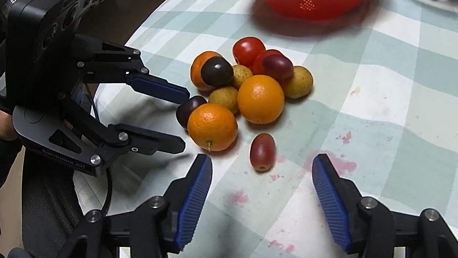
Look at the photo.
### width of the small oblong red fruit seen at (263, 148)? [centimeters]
Around 1.8 centimeters across.

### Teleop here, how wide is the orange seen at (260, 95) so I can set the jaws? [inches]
About 1.3 inches.

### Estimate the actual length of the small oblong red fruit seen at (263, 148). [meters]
Best guess, 0.027 meters.

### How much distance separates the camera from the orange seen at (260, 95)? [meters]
About 0.160 meters.

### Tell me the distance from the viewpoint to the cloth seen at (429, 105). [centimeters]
Looks like 14.6 centimeters.

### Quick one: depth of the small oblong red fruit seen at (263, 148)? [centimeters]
14.7 centimeters or so.

